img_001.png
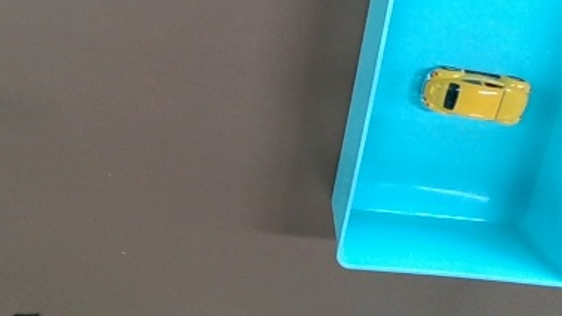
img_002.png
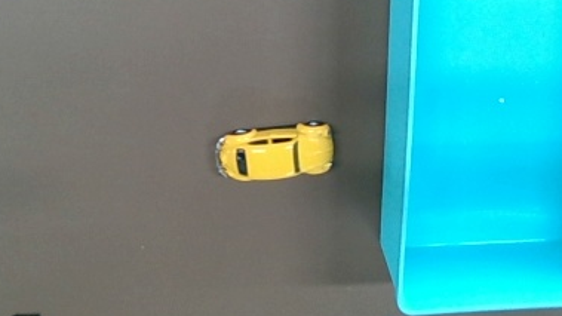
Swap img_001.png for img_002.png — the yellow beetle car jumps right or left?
Left

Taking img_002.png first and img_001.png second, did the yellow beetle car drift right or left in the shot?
Right

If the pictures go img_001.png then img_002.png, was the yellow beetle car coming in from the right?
Yes

